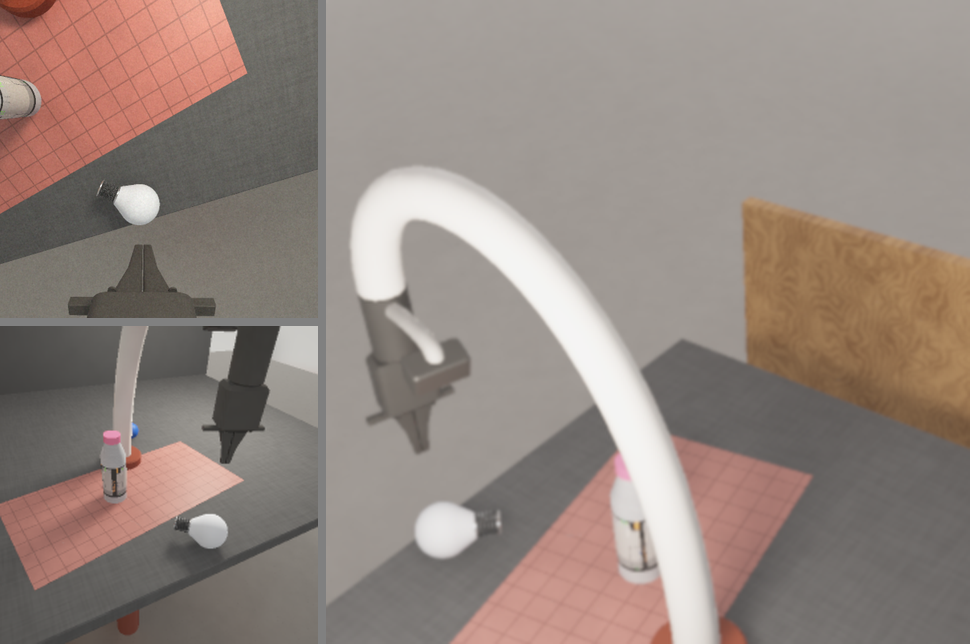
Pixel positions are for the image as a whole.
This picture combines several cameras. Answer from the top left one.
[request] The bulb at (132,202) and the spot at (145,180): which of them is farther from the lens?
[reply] spot at (145,180)
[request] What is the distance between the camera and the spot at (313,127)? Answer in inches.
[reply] 12.2
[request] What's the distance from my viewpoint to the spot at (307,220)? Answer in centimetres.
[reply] 127.2
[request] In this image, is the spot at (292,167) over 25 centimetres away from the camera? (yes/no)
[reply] yes
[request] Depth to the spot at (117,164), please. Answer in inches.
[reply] 12.2
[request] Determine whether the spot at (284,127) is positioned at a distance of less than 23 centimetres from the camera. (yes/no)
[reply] no
